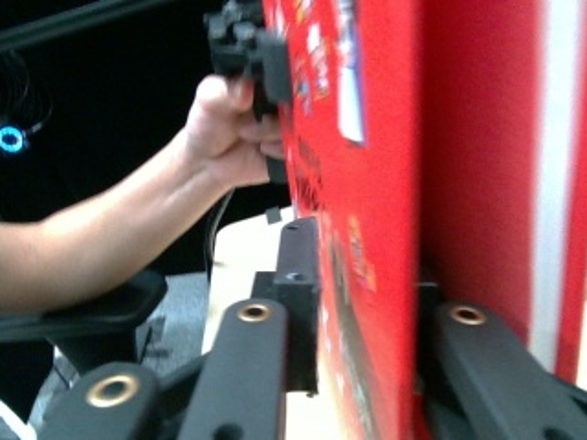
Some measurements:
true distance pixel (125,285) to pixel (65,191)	0.860 metres
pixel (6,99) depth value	1.010 metres
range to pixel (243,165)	0.310 metres
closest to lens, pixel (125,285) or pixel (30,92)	pixel (125,285)
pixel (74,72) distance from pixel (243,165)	0.957 metres
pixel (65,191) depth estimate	1.177 metres
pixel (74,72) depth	1.033 metres
